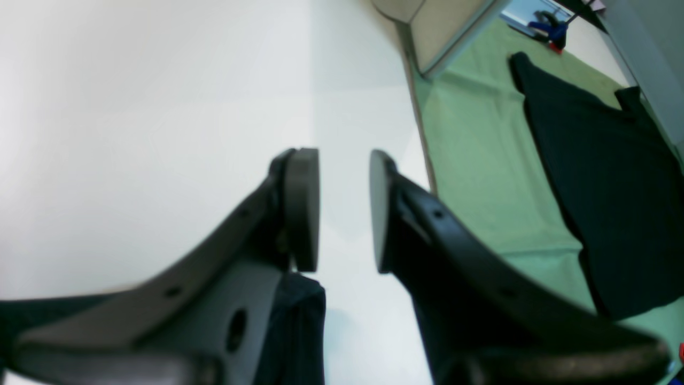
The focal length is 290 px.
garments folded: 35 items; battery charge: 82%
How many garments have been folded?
35 items

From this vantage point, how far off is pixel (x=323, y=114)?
Roughly 0.304 meters.

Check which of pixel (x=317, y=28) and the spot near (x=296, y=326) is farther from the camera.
Pixel (x=317, y=28).

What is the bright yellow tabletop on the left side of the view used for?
The surface on the left is white, not bright yellow, and its use isn't shown.

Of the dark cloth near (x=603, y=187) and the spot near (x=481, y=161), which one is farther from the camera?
The dark cloth.

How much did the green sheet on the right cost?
I can't tell its price from the photo.

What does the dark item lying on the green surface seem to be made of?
Fabric

